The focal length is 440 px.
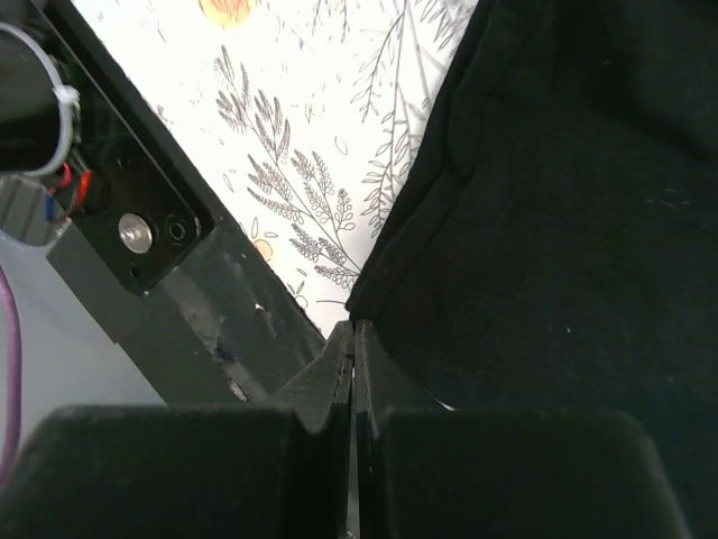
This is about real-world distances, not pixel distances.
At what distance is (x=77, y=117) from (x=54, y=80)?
0.02 m

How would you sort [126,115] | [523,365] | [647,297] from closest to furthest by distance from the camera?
[647,297] → [523,365] → [126,115]

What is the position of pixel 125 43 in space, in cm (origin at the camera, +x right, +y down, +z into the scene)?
(-10.2, -10.0, 18.9)

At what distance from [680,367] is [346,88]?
160 mm

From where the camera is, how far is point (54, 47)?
0.641ft

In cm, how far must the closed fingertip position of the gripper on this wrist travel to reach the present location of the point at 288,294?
6.6

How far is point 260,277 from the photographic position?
0.686 feet

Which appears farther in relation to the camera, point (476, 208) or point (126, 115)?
point (126, 115)

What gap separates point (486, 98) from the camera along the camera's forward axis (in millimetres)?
150

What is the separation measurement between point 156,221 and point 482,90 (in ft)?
0.52

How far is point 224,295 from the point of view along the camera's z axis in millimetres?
220

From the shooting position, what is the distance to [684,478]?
170 mm

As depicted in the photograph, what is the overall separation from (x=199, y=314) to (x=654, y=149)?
0.685 ft

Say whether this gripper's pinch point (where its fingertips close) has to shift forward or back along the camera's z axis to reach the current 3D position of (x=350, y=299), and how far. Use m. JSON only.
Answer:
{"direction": "forward", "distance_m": 0.044}

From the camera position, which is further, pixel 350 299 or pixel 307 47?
pixel 350 299

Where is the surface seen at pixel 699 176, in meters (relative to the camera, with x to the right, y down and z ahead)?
(0.107, -0.031, 0.137)

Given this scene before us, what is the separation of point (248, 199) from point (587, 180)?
134 millimetres

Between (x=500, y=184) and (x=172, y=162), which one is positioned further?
(x=172, y=162)

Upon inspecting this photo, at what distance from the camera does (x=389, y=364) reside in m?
0.10

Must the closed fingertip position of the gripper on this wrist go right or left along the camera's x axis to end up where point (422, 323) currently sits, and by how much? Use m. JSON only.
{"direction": "right", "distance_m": 0.028}

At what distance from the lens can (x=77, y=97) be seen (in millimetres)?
197

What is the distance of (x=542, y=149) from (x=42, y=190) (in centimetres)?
25.5

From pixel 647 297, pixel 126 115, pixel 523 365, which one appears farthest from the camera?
pixel 126 115

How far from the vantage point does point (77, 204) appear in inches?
8.79

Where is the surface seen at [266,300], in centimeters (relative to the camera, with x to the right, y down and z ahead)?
(-4.5, 1.2, 21.2)

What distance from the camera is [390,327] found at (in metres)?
0.19

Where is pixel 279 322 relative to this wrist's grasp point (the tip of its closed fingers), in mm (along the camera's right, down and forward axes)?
(-37, 4, 64)
